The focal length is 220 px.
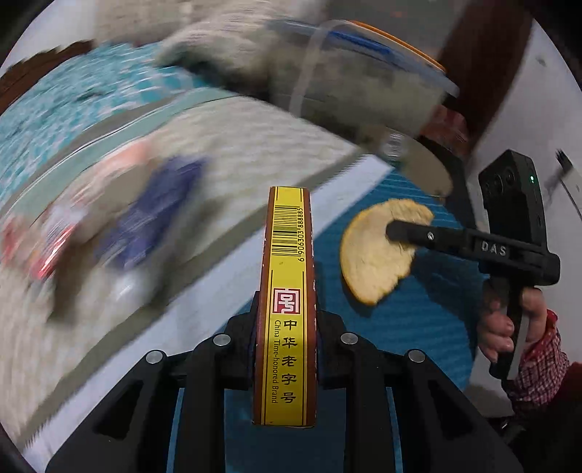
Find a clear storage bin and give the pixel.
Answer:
(363, 80)

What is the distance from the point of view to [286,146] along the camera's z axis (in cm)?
28.7

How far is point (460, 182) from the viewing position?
70.1 centimetres

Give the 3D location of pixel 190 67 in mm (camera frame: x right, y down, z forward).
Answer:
(-292, -552, 484)

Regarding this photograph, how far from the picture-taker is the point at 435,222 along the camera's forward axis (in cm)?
24.0

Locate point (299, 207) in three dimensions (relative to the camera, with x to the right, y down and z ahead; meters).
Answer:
(0.007, -0.018, 0.106)

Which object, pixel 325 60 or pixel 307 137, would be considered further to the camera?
pixel 325 60

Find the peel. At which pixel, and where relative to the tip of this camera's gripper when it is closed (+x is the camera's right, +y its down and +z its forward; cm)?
[374,254], offset (6.8, -2.7, 2.7)

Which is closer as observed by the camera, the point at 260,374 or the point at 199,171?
the point at 260,374

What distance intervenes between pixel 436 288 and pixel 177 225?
26.4cm

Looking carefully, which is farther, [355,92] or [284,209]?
[355,92]

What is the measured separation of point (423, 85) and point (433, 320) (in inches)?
18.93

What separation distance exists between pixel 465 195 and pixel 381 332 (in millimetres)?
872

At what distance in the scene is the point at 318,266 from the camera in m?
0.186

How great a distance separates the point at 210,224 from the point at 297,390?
0.547 ft

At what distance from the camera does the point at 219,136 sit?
11.26 inches

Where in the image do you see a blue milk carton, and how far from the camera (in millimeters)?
(156, 215), 148 millimeters

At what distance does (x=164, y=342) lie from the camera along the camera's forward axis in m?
0.134

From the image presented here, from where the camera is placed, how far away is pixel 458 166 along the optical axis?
778 mm

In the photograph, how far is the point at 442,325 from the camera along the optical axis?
0.542ft
